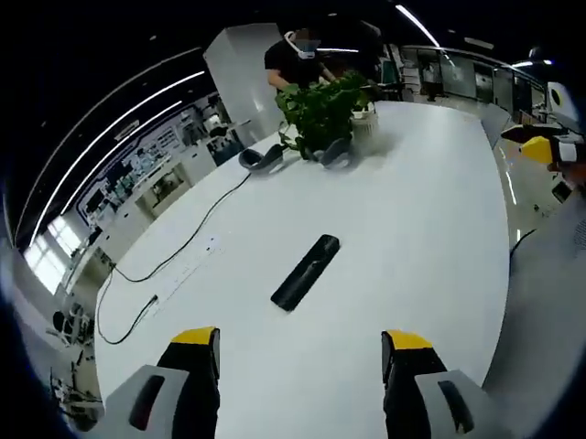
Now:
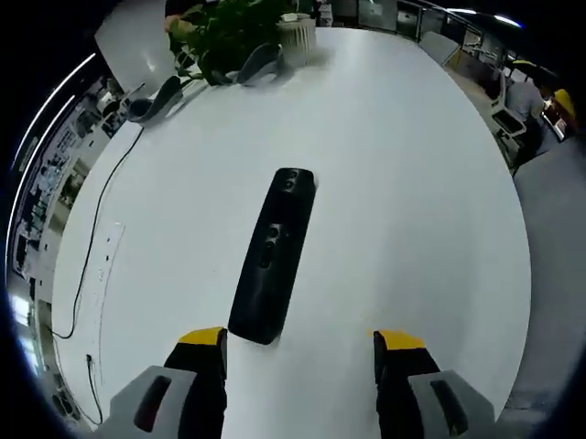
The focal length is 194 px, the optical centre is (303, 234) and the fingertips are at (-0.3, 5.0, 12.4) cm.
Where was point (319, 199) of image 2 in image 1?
[339, 254]
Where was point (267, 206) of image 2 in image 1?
[311, 252]
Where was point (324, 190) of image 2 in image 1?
[347, 250]
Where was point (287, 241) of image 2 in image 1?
[316, 270]
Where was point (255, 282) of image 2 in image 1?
[293, 283]
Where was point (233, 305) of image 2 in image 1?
[278, 290]
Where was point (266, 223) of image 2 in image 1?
[309, 259]
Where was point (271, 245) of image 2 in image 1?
[307, 269]
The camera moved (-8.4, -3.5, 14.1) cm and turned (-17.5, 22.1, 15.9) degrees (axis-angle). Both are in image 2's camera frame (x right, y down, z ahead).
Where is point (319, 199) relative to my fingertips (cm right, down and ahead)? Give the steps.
Match in image 1: (339, 254)
Lens distortion: small
With the camera's turn undone = (339, 254) rotated by (17.5, -22.1, -15.9) degrees = (259, 194)
Parallax in x = 259 - 319 = -60 px
Pixels from centre = 259 - 303 = -44 px
Depth = (focal length * move right - pixels from centre * move ahead) / parallax = (194 * (-8.4) - (-44) * 14.1) / (-60) = (-1629.6 - (-620.4)) / (-60) = -1009.2 / (-60) = 16.8 cm
Right of the camera = (x - centre x) * depth / focal length = (319 - 303) * 16.8 / 194 = 1.4 cm
Down from the camera = (y - centre y) * depth / focal length = (199 - 234) * 16.8 / 194 = -3.0 cm
From the fingertips = (right, down, depth) - fingertips = (1.4, -3.0, 16.8) - (-0.3, 5.0, 12.4) = (1.7, -8.0, 4.4) cm
Between the fingers? no
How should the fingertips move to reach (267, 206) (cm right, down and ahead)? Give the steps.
Match in image 1: (311, 252)
Lens distortion: small
With the camera's turn undone = (311, 252) rotated by (17.5, -22.1, -15.9) degrees = (230, 199)
Parallax in x = 230 - 267 = -37 px
Pixels from centre = 230 - 303 = -73 px
Depth = (focal length * move right - pixels from centre * move ahead) / parallax = (194 * (-8.4) - (-73) * 14.1) / (-37) = (-1629.6 - (-1029.3)) / (-37) = -600.3 / (-37) = 16.2 cm
Right of the camera = (x - centre x) * depth / focal length = (267 - 303) * 16.2 / 194 = -3.0 cm
Down from the camera = (y - centre y) * depth / focal length = (206 - 234) * 16.2 / 194 = -2.3 cm
From the fingertips = (right, down, depth) - fingertips = (-3.0, -2.3, 16.2) - (-0.3, 5.0, 12.4) = (-2.7, -7.3, 3.8) cm
Between the fingers? no
